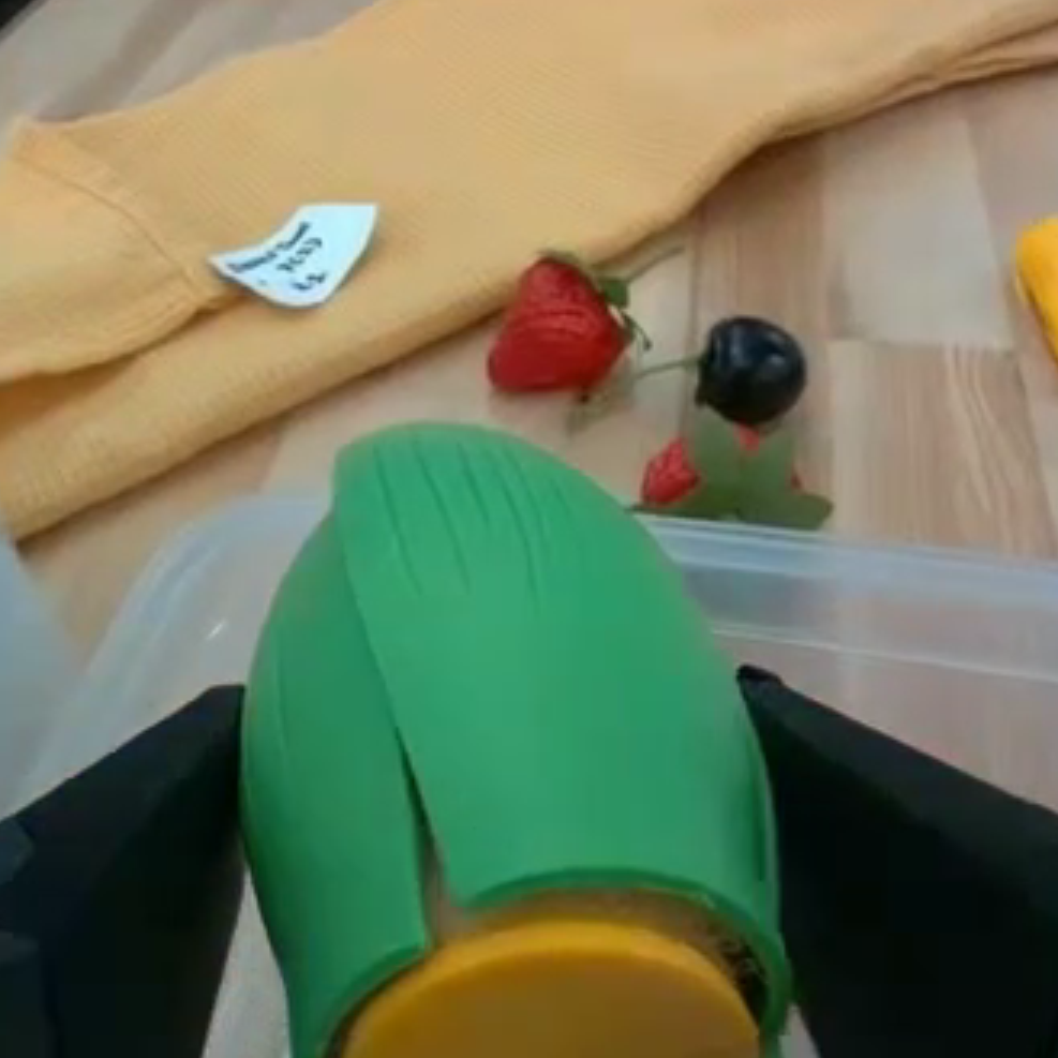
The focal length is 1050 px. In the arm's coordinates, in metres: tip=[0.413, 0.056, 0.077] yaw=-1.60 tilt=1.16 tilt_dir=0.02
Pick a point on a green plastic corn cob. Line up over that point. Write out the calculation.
Green plastic corn cob: at (509, 770)
Where the gripper would land: (479, 727)
Error right in the image: about 0.003 m
Error up in the image: about -0.023 m
Image right, in the arm's axes = (cos(yaw), sin(yaw)) = (cos(-1.60), sin(-1.60)) = (-0.029, -1.000)
Image up, in the arm's axes = (-sin(yaw), cos(yaw)) = (1.000, -0.029)
Move = error right * image right + error up * image up = 0.003 * (-0.029, -1.000) + (-0.023) * (1.000, -0.029) = (-0.023, -0.002) m
New position = tip + move = (0.413, 0.056) + (-0.023, -0.002) = (0.390, 0.054) m
Length of the move = sqrt((-0.023)^2 + (-0.002)^2) = 0.023 m
Lined up to begin with (within 0.02 m)? 0.023 >= 0.02, so no
